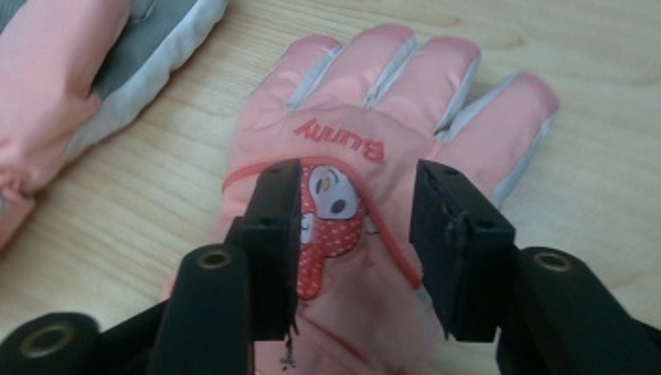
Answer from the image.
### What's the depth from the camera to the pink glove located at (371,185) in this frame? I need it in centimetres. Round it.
13cm

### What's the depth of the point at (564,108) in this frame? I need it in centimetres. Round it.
20cm

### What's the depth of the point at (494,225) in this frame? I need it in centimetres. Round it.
7cm

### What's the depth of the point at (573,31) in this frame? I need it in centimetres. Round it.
21cm

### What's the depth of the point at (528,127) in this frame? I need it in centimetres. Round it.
15cm

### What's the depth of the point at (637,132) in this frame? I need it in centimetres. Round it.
19cm

